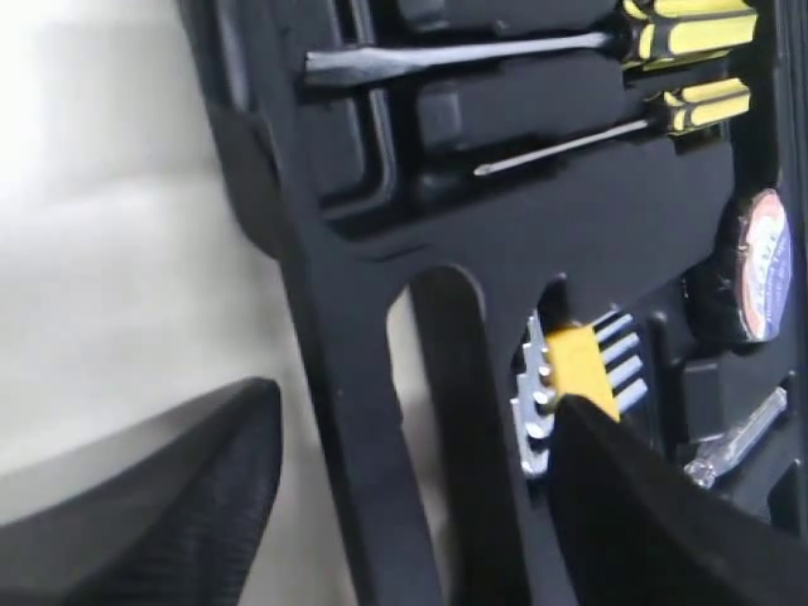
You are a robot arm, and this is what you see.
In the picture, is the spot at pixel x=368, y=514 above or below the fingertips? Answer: below
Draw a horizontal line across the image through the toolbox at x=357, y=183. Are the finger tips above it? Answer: no
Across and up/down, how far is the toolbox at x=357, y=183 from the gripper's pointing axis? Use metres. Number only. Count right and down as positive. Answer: [-0.011, -0.047]
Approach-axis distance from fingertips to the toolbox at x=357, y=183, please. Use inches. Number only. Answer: 1.0
